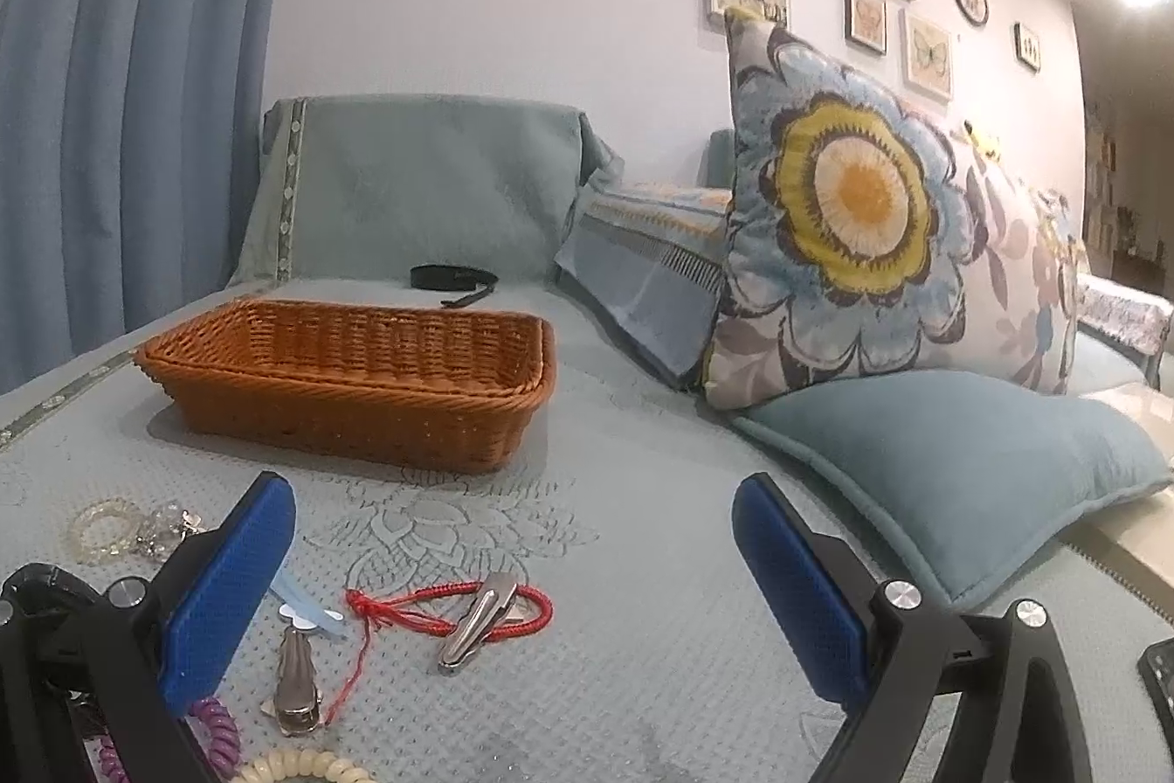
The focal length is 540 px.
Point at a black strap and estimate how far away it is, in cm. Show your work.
Pixel: (434, 276)
Edge pixels: (412, 286), (494, 286)
Span in the image = 494 − 412 = 82 px
Physical span ≈ 16.5 cm
Distance from the camera = focal length × physical span ÷ span in the image = 540 × 16.5 ÷ 82 = 108.7 cm
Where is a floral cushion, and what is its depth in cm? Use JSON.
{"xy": [880, 248], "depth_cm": 37.4}
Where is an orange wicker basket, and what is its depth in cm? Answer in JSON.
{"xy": [313, 355], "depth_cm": 46.0}
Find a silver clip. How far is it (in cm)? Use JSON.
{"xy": [493, 604], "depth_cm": 19.9}
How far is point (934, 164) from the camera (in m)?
0.38
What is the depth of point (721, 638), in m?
0.19
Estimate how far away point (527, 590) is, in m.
0.22
